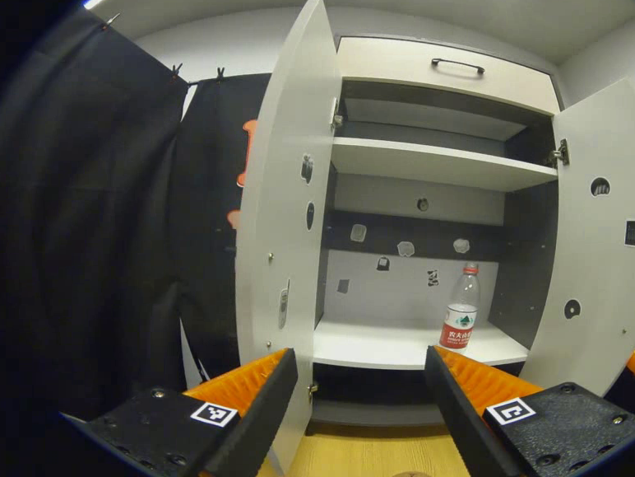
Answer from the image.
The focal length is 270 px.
Distance between point x=177, y=104 and the tall white wooden cabinet at x=443, y=162 please
A rough figure will do.
Answer:
1.07 metres
Distance between the red label at x=461, y=319 and point x=252, y=272 please
A rough figure will do.
Answer:
0.40 metres
Distance between point x=425, y=177 and point x=233, y=119 please
A rough figure will do.
Answer:
0.78 metres
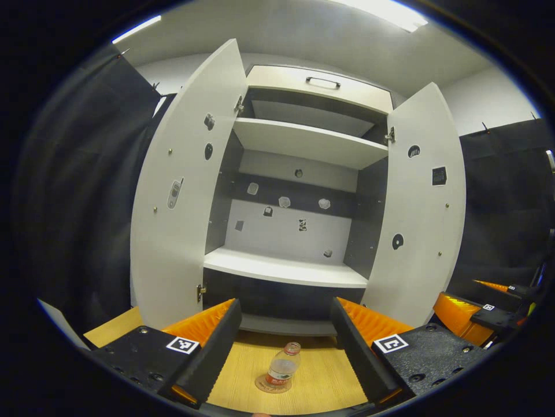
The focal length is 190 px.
Distance between point x=387, y=194 and the cabinet at x=298, y=231 please
A rough figure will do.
Answer:
0.38 metres
Distance between point x=252, y=116 and point x=418, y=106 please
A rough figure will do.
Answer:
0.59 metres
Distance between point x=163, y=177 and point x=174, y=267 please
A rough figure will do.
Answer:
0.18 metres
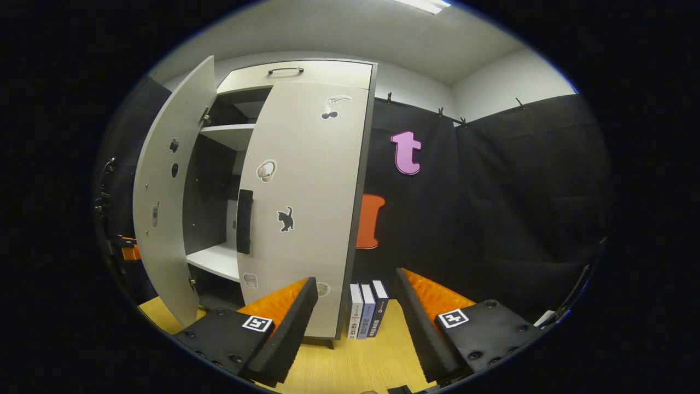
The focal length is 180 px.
Distance between point x=342, y=135 and the shelves at x=219, y=260 please
A rough figure will do.
Answer:
0.55 metres
Distance between point x=438, y=180 and point x=443, y=128 please
A rough figure will do.
Answer:
0.46 metres
Distance between point x=490, y=201 and point x=473, y=123 please
A rough figure will do.
Answer:
0.65 metres
